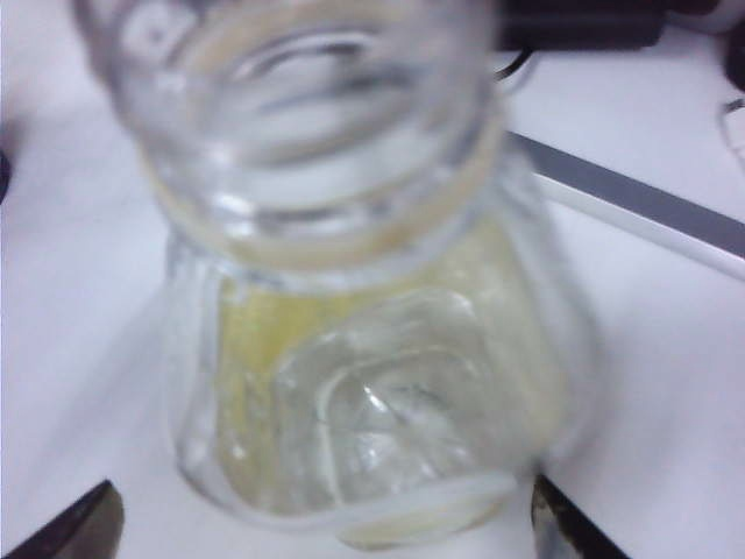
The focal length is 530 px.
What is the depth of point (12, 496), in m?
0.188
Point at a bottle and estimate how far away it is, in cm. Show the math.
Location: (349, 303)
Endpoints: (165, 290), (544, 205)
Size in the image = sqrt((544 - 165)^2 + (290 - 205)^2) = 388 px
Actual size ≈ 16.4 cm
Distance from the camera = focal length * actual size / size in the image = 530 * 16.4 / 388 = 22.4 cm
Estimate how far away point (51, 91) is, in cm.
28.6
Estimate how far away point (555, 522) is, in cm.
8.9
